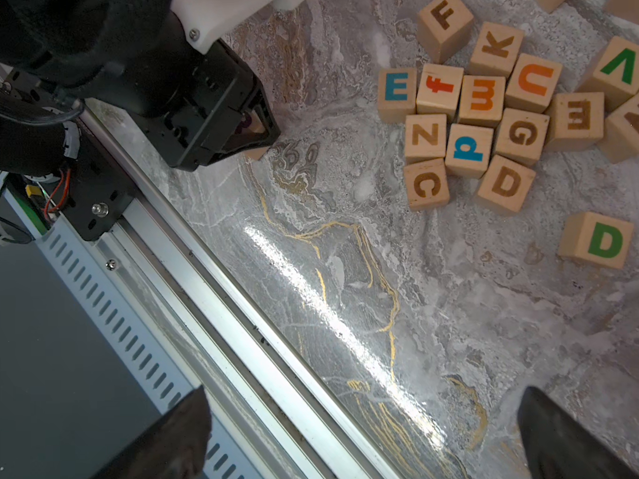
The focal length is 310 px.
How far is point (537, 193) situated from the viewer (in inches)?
8.69

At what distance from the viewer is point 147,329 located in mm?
321

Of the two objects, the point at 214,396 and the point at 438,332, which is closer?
the point at 438,332

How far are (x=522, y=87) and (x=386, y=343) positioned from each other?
205mm

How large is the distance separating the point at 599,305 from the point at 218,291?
31.0 cm

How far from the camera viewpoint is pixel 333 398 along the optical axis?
0.27 meters

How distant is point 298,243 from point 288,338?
0.08 meters

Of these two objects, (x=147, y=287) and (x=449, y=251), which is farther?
(x=147, y=287)

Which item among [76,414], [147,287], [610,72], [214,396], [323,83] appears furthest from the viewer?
[76,414]

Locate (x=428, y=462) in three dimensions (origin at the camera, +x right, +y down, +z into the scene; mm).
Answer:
(86, 162, 242)

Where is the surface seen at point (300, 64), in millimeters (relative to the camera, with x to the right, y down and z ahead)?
(-15, -147, 283)

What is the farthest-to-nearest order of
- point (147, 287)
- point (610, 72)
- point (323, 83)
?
point (147, 287) → point (323, 83) → point (610, 72)

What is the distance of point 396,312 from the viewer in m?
0.25

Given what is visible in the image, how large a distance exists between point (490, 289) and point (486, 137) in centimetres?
10.7

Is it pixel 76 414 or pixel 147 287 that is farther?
pixel 76 414

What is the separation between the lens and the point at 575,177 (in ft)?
0.70

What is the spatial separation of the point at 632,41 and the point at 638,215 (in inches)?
4.82

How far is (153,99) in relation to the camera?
0.19 metres

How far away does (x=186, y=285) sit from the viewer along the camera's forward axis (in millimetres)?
313

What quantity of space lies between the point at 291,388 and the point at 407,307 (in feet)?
0.39

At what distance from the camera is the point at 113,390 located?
331 mm

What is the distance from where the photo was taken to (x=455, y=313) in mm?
238

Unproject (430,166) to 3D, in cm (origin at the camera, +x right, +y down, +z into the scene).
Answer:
(8.1, -4.9, 21.8)
